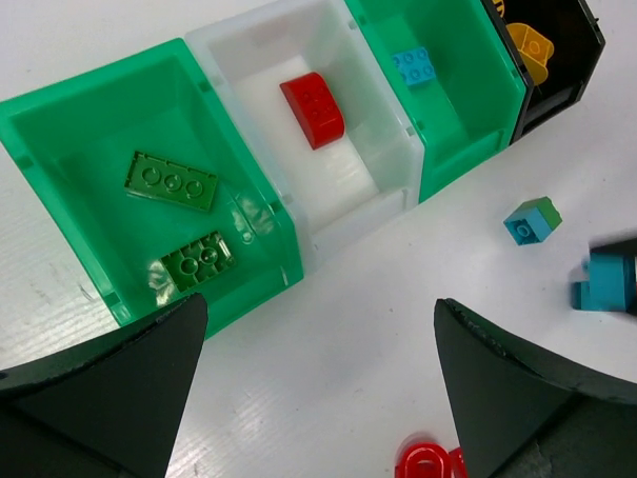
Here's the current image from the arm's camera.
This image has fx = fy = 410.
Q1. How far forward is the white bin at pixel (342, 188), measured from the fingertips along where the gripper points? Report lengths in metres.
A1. 0.202 m

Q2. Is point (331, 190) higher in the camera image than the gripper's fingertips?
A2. yes

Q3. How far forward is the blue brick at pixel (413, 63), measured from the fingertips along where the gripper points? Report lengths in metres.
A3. 0.302 m

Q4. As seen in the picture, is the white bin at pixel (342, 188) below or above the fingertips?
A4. above

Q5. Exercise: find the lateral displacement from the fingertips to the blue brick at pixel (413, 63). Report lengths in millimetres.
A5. right 75 mm

